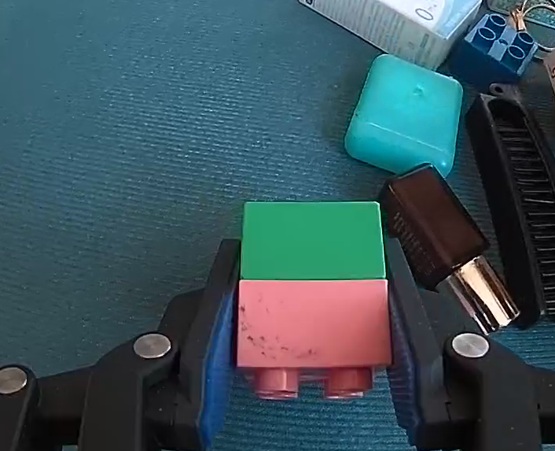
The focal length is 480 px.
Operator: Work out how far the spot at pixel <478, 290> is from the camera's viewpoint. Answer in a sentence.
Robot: Seen from the camera, the spot at pixel <478, 290> lies at a depth of 13 cm.
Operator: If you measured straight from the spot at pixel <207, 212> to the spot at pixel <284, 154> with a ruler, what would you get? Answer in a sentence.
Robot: The distance of the spot at pixel <207, 212> from the spot at pixel <284, 154> is about 4 cm.
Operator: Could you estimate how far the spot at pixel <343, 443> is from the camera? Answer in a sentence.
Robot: The camera sees the spot at pixel <343, 443> at a depth of 12 cm.
